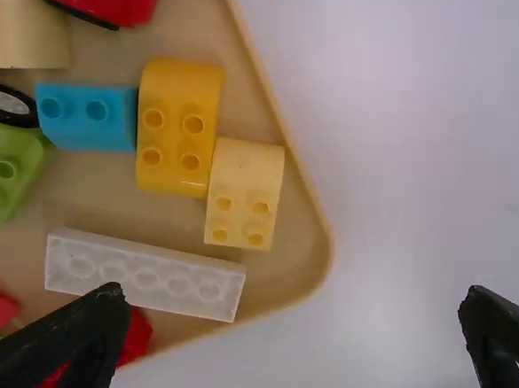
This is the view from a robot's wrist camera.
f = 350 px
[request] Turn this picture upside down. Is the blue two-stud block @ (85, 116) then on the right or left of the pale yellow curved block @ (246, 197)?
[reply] right
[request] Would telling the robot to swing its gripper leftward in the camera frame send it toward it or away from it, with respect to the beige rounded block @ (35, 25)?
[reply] toward it
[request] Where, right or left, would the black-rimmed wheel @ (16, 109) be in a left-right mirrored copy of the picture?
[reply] right
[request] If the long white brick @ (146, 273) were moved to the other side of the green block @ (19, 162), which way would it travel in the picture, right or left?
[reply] left
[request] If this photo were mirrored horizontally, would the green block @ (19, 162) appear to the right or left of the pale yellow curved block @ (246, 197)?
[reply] right
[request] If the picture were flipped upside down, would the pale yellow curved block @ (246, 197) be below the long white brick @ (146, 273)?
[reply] yes
